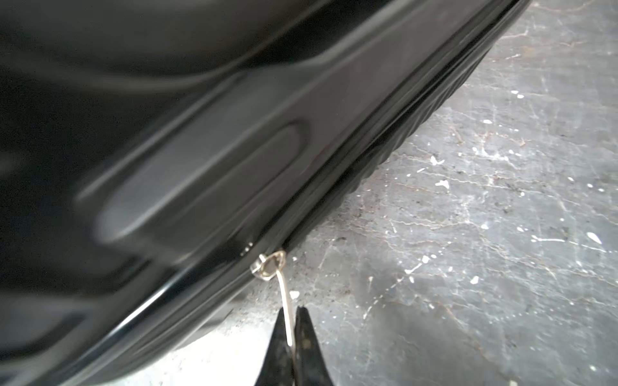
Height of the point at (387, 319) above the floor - 0.0in
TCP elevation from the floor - 3.5in
